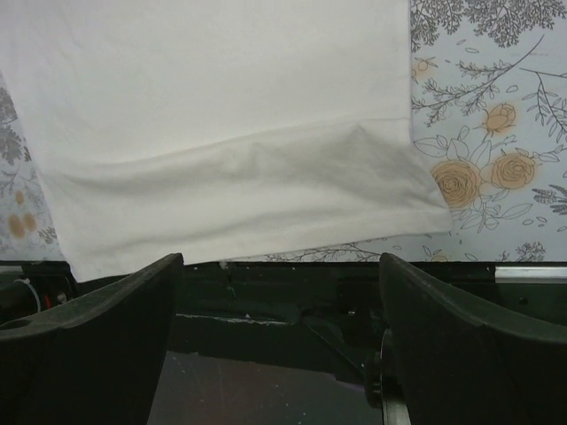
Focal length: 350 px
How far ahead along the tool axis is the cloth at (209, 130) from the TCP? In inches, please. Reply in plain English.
In the gripper's forward direction, the gap from the tips to the cloth measures 8.1 in.
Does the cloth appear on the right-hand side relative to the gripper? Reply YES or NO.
NO
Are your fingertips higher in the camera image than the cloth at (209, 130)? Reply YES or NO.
NO.
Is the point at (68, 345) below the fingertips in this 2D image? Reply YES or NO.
YES.
